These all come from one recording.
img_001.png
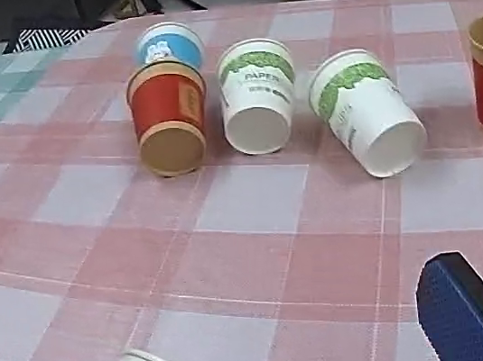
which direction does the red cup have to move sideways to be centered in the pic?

Right.

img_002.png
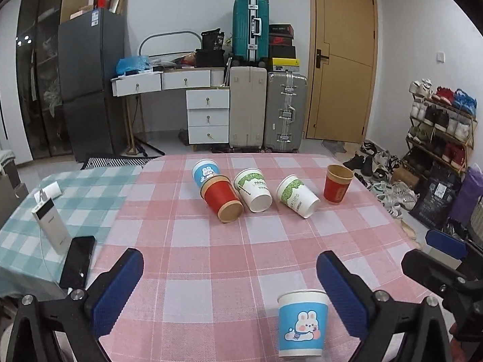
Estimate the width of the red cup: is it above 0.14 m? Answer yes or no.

No.

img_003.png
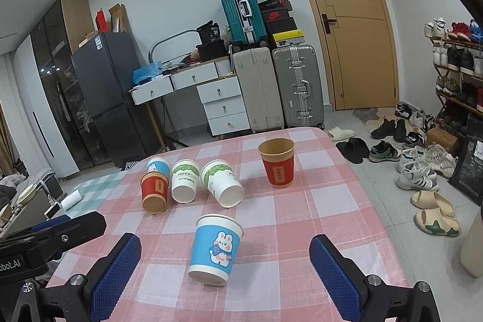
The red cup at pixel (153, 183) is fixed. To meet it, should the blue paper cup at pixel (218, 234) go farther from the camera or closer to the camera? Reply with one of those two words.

Farther.

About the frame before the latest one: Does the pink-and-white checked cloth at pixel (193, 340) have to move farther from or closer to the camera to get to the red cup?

Farther.

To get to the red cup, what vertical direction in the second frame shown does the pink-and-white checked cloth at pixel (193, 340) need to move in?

Up.

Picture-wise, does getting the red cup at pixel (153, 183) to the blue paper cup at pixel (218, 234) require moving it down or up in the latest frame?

Down.

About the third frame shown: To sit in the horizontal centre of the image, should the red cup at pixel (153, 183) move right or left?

Right.

